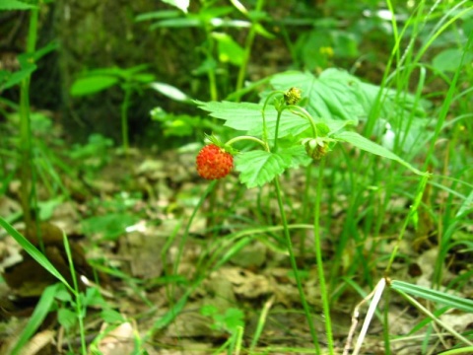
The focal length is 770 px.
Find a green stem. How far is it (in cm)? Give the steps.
Location: (407, 221)
Endpoints: (384, 274), (427, 177)
Size in the image = sqrt((427 - 384)^2 + (274 - 177)^2) = 106 px
Actual size: about 3.7 cm
Distance = focal length * actual size / size in the image = 770 * 3.7 / 106 = 26.9 cm
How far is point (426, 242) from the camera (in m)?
0.36
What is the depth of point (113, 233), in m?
0.41
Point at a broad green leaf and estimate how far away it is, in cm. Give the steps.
Location: (344, 96)
Endpoints: (271, 82), (425, 113)
Size in the image = sqrt((425 - 271)^2 + (113 - 82)^2) = 157 px
Actual size: about 6.4 cm
Distance = focal length * actual size / size in the image = 770 * 6.4 / 157 = 31.4 cm
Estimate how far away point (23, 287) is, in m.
0.33
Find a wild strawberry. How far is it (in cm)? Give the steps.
Location: (214, 162)
Endpoints: (195, 161), (233, 164)
Size in the image = sqrt((233 - 195)^2 + (164 - 161)^2) = 38 px
Actual size: about 1.2 cm
Distance = focal length * actual size / size in the image = 770 * 1.2 / 38 = 24.3 cm
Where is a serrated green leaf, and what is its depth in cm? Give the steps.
Location: (254, 118)
Endpoints: (198, 106), (308, 127)
Size in the image = sqrt((308 - 198)^2 + (127 - 106)^2) = 112 px
Actual size: about 3.7 cm
Distance = focal length * actual size / size in the image = 770 * 3.7 / 112 = 25.4 cm
